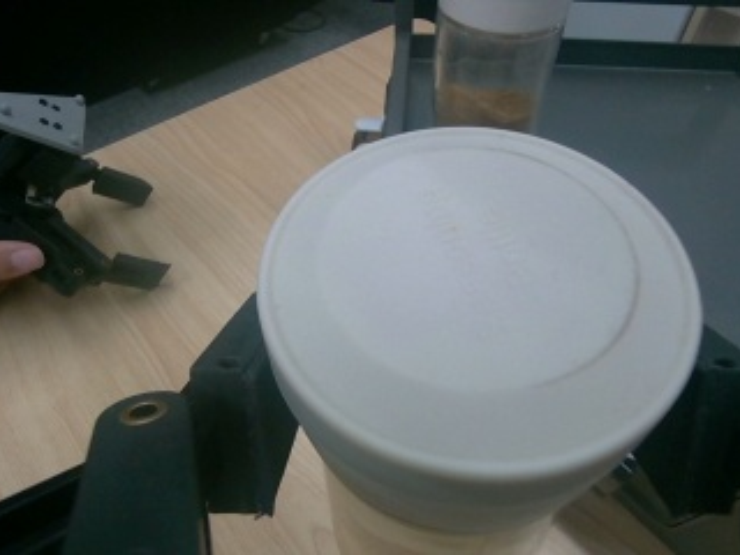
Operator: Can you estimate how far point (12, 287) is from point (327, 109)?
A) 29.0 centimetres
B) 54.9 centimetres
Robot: A) 29.0 centimetres
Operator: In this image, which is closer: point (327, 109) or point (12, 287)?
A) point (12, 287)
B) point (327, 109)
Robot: A) point (12, 287)
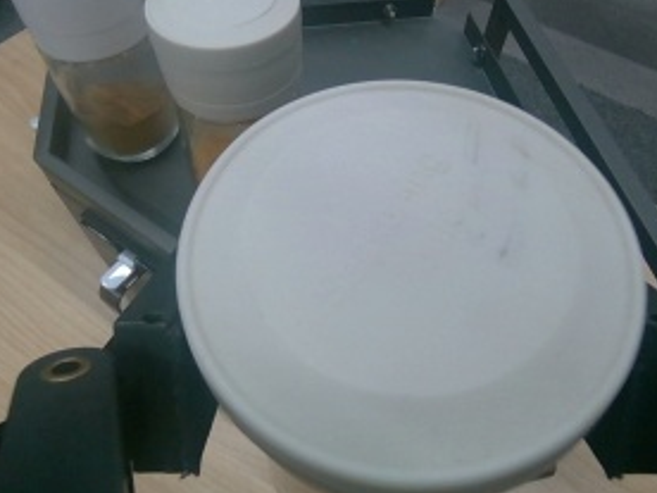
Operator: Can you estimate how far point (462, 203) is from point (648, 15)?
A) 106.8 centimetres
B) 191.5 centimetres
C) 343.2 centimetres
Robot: B) 191.5 centimetres
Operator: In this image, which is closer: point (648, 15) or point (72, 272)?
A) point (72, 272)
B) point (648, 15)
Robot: A) point (72, 272)
